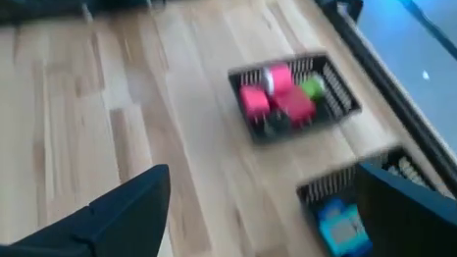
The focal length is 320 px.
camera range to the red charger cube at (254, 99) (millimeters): 441
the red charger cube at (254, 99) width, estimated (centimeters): 3.6
